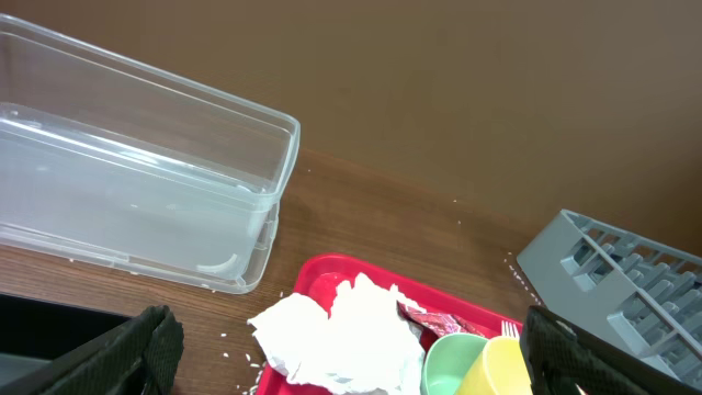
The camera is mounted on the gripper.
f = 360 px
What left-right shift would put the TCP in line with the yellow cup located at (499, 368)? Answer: It comes to 10.9 centimetres to the right.
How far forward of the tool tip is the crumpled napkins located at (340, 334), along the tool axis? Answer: 14.7 centimetres forward.
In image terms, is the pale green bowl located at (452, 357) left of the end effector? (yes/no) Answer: No.
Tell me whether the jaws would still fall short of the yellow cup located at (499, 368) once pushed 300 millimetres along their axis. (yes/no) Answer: No.
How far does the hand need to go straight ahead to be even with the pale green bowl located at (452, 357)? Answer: 13.9 centimetres ahead.
